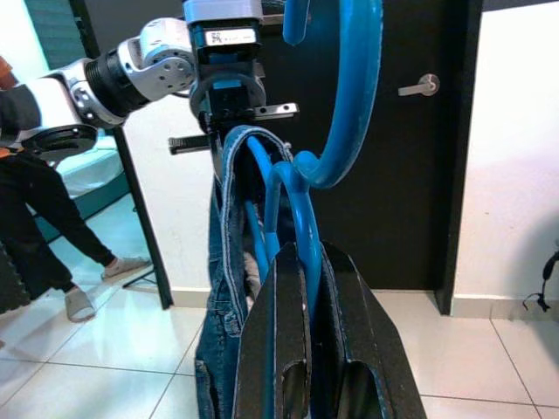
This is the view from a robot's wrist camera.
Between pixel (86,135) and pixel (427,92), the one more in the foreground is pixel (86,135).
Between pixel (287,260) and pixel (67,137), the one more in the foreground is pixel (287,260).
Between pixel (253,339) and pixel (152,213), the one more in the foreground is pixel (253,339).
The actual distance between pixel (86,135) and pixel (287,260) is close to 32.8 centimeters.
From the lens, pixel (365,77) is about 6.1 centimeters away.
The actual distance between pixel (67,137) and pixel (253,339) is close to 33.7 centimeters.
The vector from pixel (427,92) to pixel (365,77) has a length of 100.5 centimeters.
